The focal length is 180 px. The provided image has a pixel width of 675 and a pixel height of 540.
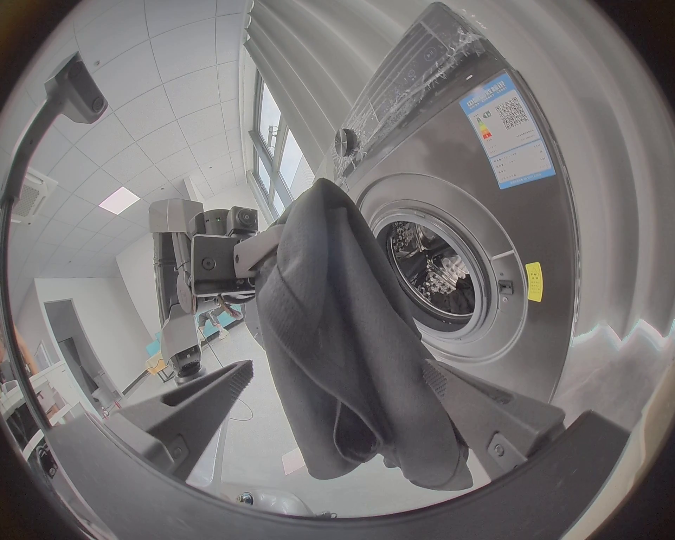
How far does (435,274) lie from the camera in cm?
67.5

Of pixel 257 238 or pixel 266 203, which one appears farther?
pixel 266 203

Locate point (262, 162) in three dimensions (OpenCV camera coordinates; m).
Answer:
(-1.246, -1.768, 2.610)

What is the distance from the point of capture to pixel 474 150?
156 mm

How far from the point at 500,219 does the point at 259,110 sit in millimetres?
3074

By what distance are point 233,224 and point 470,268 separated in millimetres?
327

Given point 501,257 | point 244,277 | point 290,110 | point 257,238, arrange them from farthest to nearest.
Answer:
point 290,110 > point 501,257 > point 244,277 > point 257,238

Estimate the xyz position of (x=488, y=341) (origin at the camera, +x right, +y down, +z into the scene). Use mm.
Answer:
(281, 134, 269)

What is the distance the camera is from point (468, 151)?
0.162 meters

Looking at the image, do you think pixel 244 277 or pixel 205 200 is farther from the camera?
pixel 205 200

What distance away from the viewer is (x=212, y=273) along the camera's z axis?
0.133 m

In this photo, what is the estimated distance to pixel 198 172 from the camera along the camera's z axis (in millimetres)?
2529

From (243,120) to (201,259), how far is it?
3251 millimetres

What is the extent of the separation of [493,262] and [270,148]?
303.7cm

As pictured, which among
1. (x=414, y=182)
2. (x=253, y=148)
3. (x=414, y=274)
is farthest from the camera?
(x=253, y=148)

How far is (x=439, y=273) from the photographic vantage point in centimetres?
66.9

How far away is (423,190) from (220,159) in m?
3.727

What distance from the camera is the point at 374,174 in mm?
324

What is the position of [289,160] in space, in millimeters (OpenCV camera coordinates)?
(-635, -1439, 2139)

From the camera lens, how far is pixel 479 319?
0.890 feet

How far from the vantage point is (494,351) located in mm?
258

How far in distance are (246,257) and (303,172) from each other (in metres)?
2.266

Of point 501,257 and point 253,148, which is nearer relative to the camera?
point 501,257
